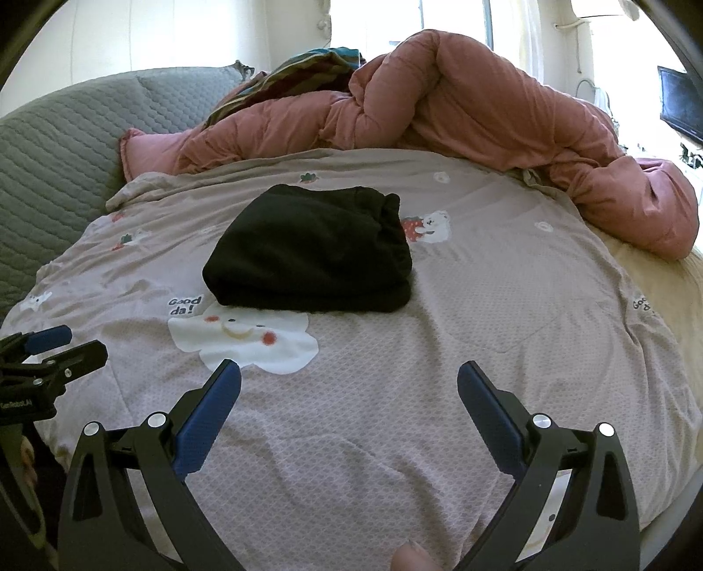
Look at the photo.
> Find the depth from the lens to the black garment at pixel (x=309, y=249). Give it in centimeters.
Approximately 25.1 cm.
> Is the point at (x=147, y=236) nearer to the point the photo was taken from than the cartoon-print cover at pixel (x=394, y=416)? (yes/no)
No
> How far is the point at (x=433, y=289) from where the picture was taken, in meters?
0.260 m, roughly.
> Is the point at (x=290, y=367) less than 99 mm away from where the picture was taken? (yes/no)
No
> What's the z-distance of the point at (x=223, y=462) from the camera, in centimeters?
Approximately 13.3 cm.
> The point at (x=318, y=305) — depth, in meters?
About 0.245 m from the camera.
